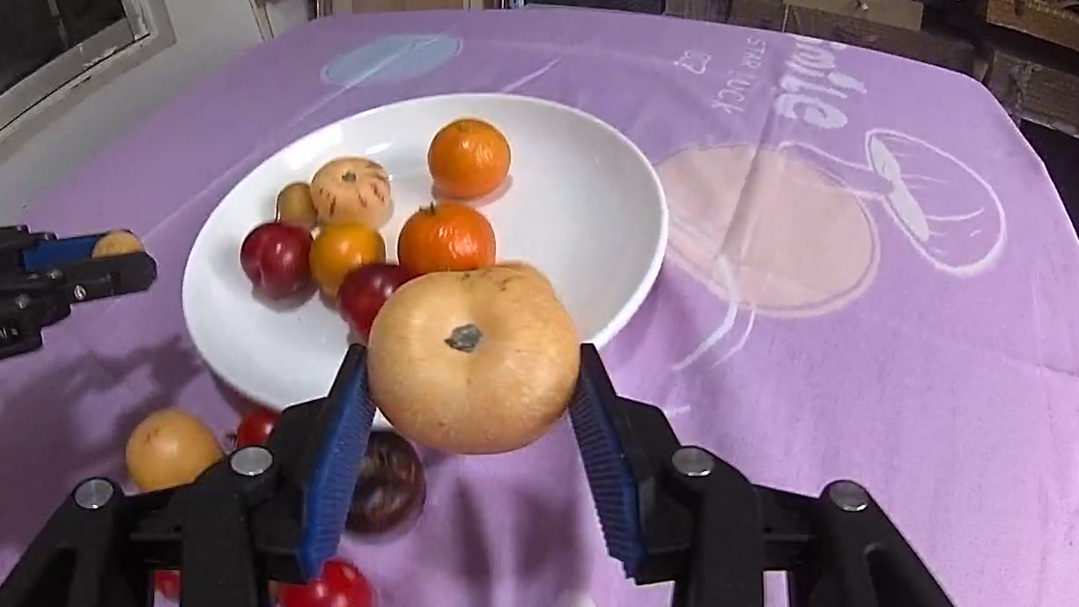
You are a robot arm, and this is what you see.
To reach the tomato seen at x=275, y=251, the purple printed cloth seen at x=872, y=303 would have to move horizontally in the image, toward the left.
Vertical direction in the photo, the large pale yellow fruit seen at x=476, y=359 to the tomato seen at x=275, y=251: up.
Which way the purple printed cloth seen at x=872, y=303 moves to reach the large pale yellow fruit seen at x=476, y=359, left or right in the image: left.
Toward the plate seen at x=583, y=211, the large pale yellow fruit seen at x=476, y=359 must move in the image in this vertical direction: up.
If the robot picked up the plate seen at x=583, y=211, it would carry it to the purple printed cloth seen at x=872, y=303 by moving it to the right in the frame.
